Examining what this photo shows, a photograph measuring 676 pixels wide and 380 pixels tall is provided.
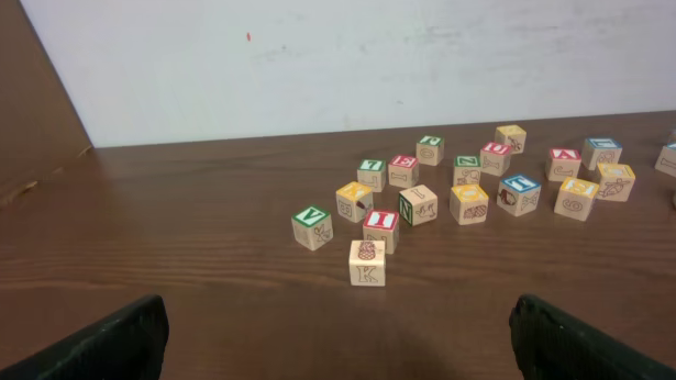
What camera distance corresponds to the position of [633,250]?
32.1 centimetres

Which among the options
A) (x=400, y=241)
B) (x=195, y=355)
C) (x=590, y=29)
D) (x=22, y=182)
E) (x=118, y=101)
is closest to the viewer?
(x=195, y=355)

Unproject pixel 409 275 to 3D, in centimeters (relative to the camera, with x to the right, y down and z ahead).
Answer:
(6.5, 7.7, 32.5)

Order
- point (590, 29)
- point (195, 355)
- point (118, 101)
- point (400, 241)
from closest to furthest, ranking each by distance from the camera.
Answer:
1. point (195, 355)
2. point (400, 241)
3. point (590, 29)
4. point (118, 101)

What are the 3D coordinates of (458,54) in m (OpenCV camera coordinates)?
(0.185, -0.207, 0.544)

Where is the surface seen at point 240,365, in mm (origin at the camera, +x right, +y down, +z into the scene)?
(-73, 131, 266)

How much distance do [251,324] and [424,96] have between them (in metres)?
0.445

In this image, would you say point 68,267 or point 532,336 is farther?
point 68,267

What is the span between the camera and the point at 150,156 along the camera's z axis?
2.022 feet

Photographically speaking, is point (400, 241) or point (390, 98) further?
point (390, 98)

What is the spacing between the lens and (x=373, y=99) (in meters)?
0.592

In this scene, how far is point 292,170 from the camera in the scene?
518mm

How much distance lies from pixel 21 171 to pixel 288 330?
0.540m

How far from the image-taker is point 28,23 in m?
0.570

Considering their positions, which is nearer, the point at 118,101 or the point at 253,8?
the point at 253,8

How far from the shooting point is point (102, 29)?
0.566m

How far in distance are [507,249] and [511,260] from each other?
0.015 metres

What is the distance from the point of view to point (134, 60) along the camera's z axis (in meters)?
0.589

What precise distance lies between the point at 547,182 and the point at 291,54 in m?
0.408

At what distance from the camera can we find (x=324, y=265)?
1.138 ft

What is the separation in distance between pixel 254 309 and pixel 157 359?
22.6 cm

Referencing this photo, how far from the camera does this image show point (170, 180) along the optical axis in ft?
1.741

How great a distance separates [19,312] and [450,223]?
0.432 meters
